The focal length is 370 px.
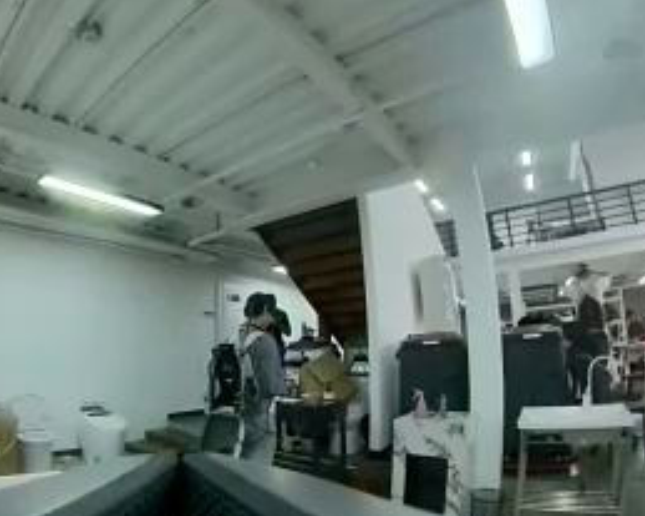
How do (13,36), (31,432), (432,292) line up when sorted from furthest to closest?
(432,292)
(31,432)
(13,36)

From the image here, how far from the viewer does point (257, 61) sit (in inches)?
82.59

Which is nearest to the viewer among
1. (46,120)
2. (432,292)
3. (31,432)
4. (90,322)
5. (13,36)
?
(13,36)

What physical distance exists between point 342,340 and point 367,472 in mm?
2751

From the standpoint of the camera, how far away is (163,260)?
4722mm

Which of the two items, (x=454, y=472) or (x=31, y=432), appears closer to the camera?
(x=454, y=472)

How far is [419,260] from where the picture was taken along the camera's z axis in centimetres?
489.1

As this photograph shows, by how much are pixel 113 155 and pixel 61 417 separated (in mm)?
2871

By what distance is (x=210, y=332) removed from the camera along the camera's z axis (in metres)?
5.327

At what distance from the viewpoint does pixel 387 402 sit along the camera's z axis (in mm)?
3395

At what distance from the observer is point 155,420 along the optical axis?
4.233 metres

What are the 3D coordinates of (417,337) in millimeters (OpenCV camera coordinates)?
(824, 671, 3341)

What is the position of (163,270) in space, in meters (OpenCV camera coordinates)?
(-2.099, 0.174, 4.699)

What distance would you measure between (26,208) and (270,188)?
8.332ft

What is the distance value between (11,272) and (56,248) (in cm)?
59.6

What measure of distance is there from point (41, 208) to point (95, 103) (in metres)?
1.913

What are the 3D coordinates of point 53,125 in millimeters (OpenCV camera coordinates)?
(-1836, -979, 2098)

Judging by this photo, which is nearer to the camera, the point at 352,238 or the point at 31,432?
the point at 31,432

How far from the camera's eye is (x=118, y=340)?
393.0 centimetres

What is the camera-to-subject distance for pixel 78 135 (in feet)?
7.471

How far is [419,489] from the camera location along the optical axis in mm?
2328

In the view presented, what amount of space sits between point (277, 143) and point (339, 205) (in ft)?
4.067

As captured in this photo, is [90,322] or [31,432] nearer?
[31,432]
